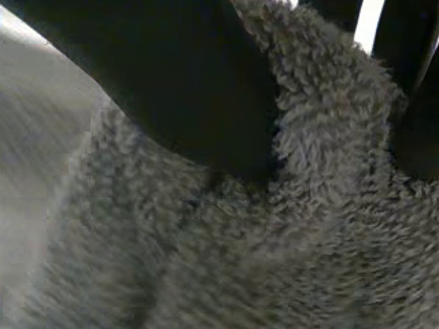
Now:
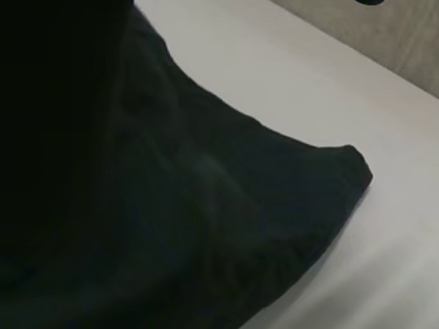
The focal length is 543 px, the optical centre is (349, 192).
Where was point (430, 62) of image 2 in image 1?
out of view
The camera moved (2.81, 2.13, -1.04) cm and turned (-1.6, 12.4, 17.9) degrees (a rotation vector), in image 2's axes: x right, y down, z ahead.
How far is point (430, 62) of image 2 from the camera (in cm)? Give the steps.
Same point in image 1: out of view, so can't triangulate
Depth by eye ≈ 71.0 cm
